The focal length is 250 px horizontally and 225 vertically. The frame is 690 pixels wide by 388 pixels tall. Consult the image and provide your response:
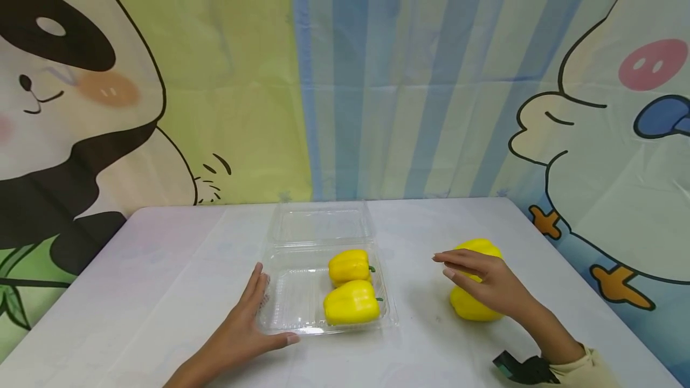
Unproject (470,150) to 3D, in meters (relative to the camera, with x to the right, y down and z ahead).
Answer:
(0.299, -0.120, 0.614)

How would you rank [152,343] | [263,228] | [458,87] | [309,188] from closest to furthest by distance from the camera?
[152,343], [458,87], [263,228], [309,188]

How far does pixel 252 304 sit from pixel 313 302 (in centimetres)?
12.1

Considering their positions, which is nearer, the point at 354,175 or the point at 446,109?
the point at 446,109

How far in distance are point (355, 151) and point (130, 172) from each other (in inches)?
20.92

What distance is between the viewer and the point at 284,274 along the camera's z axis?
0.50 metres

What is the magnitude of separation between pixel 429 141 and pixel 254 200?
18.26 inches

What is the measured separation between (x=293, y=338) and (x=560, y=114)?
2.326 ft

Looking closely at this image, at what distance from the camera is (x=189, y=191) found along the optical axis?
2.013 ft

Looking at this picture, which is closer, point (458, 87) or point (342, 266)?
point (342, 266)

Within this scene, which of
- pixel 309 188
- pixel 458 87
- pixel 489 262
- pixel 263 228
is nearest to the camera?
pixel 489 262

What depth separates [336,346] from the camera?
0.39 metres

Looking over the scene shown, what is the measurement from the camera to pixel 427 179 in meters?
0.66

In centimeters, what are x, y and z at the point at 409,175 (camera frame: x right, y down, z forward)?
(15.8, -5.4, 64.2)

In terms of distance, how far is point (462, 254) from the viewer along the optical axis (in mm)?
386

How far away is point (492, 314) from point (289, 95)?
0.56 metres

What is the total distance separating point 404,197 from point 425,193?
0.06m

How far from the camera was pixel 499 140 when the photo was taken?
0.61 meters

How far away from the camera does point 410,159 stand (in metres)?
0.60

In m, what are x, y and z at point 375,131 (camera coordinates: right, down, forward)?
(0.060, -0.149, 0.535)

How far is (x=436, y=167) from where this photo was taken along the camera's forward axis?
24.96 inches

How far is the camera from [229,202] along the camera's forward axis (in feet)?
2.13
